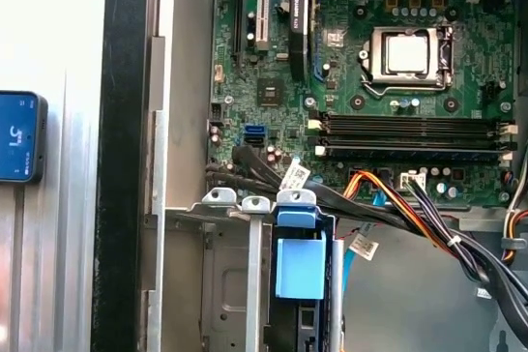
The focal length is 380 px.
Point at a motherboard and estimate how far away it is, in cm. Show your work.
Position in the image: (390, 86)
Opposite edges: (211, 102), (513, 102)
Span in pixels = 513 - 211 = 302 px
Physical span ≈ 24.4 cm
Distance from the camera = focal length × physical span / span in pixels = 380 × 24.4 / 302 = 30.7 cm
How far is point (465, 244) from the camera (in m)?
0.252
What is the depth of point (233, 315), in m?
0.322
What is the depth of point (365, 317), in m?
0.324
